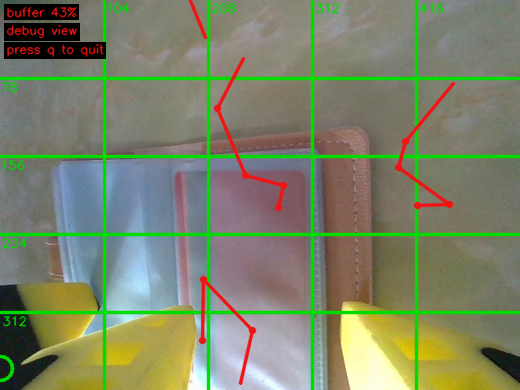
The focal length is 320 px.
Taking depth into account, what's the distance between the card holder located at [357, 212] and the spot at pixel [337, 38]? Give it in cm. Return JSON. {"result_cm": 5.1}
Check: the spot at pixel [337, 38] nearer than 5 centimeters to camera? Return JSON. {"result": false}
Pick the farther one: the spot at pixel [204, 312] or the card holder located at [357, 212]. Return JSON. {"result": "spot at pixel [204, 312]"}
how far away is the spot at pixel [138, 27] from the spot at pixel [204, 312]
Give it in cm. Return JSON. {"result_cm": 12.2}
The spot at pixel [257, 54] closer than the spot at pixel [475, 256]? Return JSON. {"result": false}
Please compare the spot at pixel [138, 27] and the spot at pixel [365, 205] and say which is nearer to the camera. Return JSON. {"result": "spot at pixel [365, 205]"}
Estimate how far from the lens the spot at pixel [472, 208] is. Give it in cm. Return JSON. {"result_cm": 7.9}
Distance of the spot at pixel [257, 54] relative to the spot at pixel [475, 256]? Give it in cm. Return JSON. {"result_cm": 8.9}
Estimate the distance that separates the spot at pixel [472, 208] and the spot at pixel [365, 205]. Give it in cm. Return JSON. {"result_cm": 2.6}
